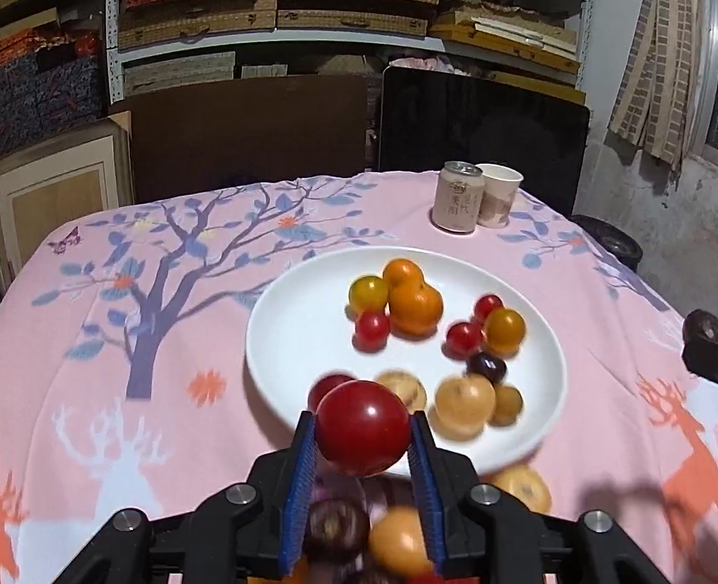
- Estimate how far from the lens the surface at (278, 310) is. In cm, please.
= 31.2
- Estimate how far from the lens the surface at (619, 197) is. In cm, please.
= 140.2
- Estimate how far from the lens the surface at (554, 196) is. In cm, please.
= 155.9
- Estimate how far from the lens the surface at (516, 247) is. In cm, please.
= 49.6
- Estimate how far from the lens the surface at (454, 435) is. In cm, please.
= 23.8
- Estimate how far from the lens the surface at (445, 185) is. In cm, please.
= 48.7
